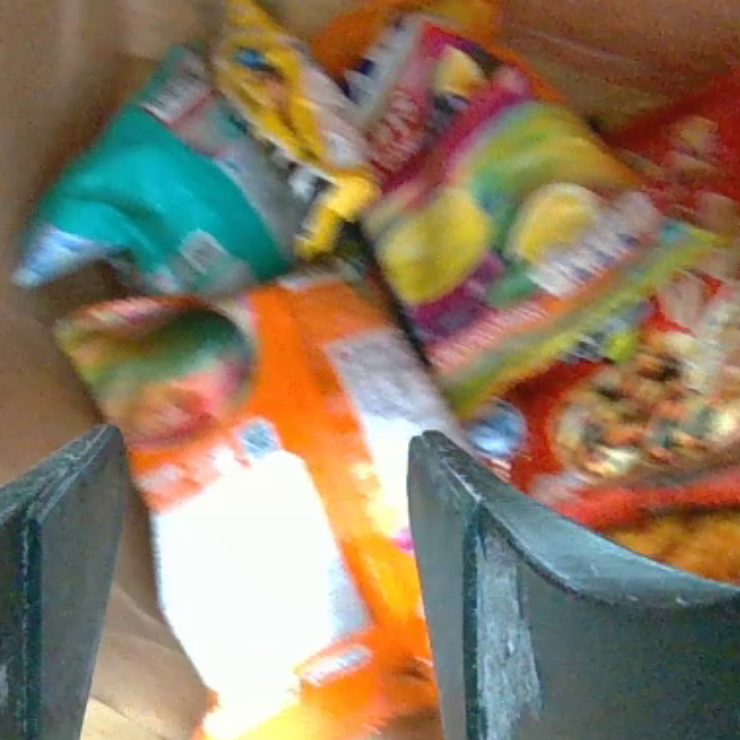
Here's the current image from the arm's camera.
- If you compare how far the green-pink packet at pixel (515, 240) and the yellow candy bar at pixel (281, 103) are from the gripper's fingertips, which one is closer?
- the green-pink packet
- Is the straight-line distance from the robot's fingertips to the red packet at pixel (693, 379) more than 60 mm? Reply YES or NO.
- YES
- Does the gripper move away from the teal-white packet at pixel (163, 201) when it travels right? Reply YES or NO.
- YES
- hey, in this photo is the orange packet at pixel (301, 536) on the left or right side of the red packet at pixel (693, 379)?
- left
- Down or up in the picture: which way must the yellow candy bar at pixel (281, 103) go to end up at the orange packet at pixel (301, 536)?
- down
